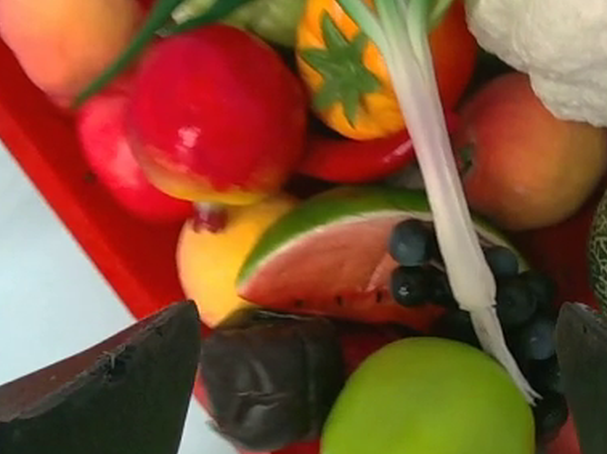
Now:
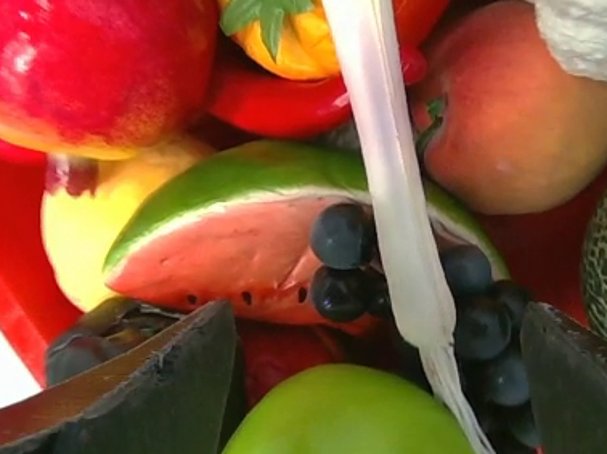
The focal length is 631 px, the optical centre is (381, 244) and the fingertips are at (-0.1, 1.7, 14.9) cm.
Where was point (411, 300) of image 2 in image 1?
[463, 278]
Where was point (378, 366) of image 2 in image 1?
[440, 336]
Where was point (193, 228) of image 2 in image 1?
[303, 246]
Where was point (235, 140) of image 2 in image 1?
[320, 188]
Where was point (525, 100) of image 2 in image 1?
[530, 140]
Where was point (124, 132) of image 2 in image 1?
[254, 182]
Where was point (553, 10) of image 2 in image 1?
[540, 76]
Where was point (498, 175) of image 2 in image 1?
[517, 196]
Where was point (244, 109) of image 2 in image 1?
[327, 165]
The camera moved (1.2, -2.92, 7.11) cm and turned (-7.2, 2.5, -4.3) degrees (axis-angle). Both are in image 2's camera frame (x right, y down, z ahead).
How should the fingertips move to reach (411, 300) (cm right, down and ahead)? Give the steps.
Match in image 1: (463, 278)
Lens distortion: small
With the camera's turn undone = (463, 278) rotated by (7.2, -2.5, 4.3) degrees = (435, 204)
Shift in y = 204 - 300 = -96 px
Pixels from centre = 204 - 244 = -40 px
Depth = (focal length × move down - pixels from centre × move ahead) / shift = (631 × (-2.92) - (-40) × 7.11) / (-96) = (-1842.52 - (-284.4)) / (-96) = -1558.12 / (-96) = 16.2 cm
Right of the camera = (x - centre x) × depth / focal length = (411 - 381) × 16.2 / 631 = 0.8 cm
Down from the camera = (y - centre y) × depth / focal length = (300 - 244) × 16.2 / 631 = 1.4 cm
Offset = (right, down, depth) - fingertips = (0.8, 1.4, 16.2) - (-0.1, 1.7, 14.9) = (0.9, -0.3, 1.3) cm
Is that point where the fingertips would close? maybe
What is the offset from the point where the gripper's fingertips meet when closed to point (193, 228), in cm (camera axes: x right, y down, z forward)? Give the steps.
Match in image 1: (303, 246)
Lens distortion: small
With the camera's turn undone = (303, 246) rotated by (7.2, -2.5, 4.3) degrees = (277, 159)
Shift in x = 277 - 193 = 84 px
Pixels from centre = 277 - 381 = -104 px
Depth = (focal length × move right - pixels from centre × move ahead) / shift = (631 × 1.2 - (-104) × 7.11) / 84 = (757.2 - (-739.44)) / 84 = 1496.64 / 84 = 17.8 cm
Right of the camera = (x - centre x) × depth / focal length = (193 - 381) × 17.8 / 631 = -5.3 cm
Down from the camera = (y - centre y) × depth / focal length = (228 - 244) × 17.8 / 631 = -0.5 cm
Offset = (right, down, depth) - fingertips = (-5.3, -0.5, 17.8) - (-0.1, 1.7, 14.9) = (-5.2, -2.2, 2.9) cm
Is that point where the fingertips would close? no
